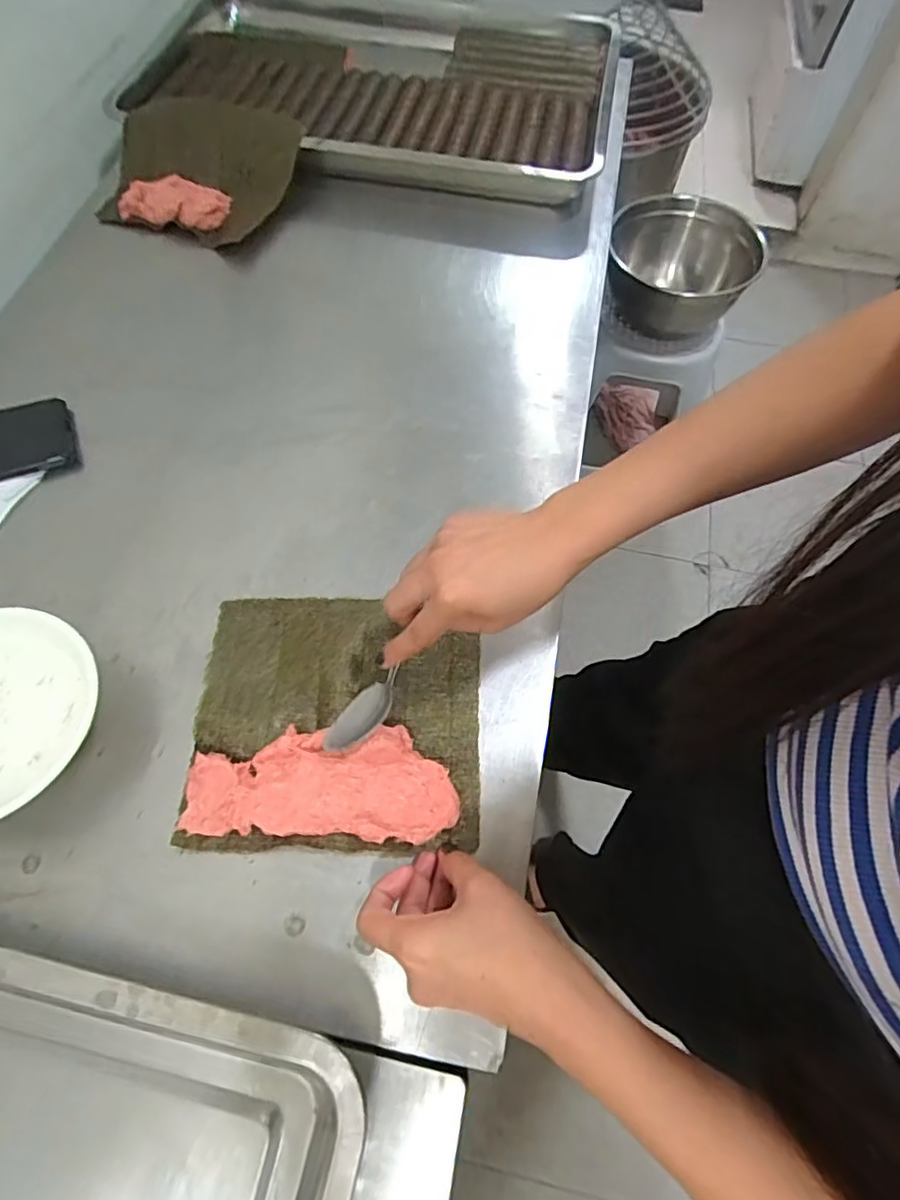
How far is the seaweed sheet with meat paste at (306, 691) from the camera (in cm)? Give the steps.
Endpoints: (193, 724), (478, 724)
Real size ≈ 20.2 cm
Size in the image = 478 - 193 = 285 px
Focal length ≈ 590 px
Depth = focal length · real size / size in the image = 590 · 20.2 / 285 = 41.8 cm
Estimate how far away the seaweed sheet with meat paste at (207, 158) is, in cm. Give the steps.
Endpoints: (121, 141), (292, 181)
Real size ≈ 19.9 cm
Size in the image = √((292 - 121)² + (181 - 141)²) = 176 px
Depth = focal length · real size / size in the image = 590 · 19.9 / 176 = 66.7 cm
